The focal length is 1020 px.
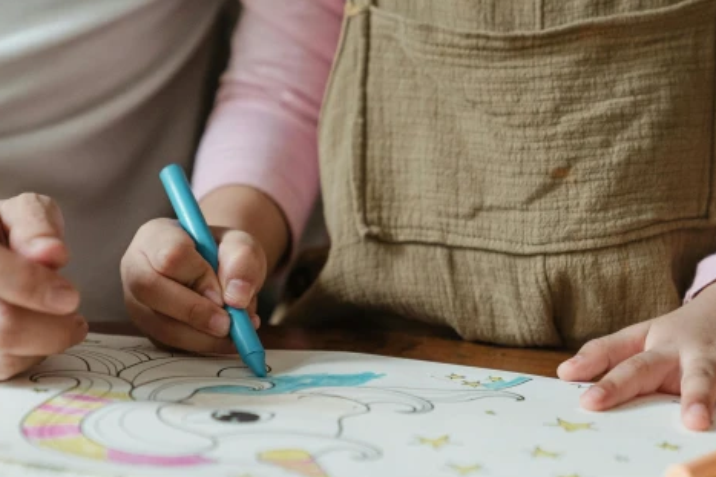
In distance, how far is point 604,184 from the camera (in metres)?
0.67

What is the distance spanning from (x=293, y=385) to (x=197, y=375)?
0.18ft

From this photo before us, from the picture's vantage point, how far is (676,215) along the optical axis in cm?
69

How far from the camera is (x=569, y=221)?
68cm

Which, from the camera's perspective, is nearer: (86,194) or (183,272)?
(183,272)

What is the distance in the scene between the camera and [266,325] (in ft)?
2.33

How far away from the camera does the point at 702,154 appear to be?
689 mm

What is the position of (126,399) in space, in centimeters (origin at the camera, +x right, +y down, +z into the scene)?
(-11, 8, 50)

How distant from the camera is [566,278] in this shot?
687 millimetres

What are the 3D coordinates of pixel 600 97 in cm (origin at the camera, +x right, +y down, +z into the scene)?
(16, -9, 67)

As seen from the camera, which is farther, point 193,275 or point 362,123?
point 362,123

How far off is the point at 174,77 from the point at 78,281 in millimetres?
196

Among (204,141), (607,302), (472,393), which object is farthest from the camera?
(204,141)

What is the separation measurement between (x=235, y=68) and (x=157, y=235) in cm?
26

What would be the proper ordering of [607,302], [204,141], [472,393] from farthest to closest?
1. [204,141]
2. [607,302]
3. [472,393]

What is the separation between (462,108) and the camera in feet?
2.28

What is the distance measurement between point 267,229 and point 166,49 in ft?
0.68

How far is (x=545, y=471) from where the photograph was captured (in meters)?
0.44

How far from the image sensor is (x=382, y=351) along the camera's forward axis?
0.64 m

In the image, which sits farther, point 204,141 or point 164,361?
point 204,141

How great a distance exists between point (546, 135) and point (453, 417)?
0.25m

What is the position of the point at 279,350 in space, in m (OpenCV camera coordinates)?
(-0.05, 0.07, 0.63)

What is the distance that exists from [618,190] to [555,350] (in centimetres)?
11
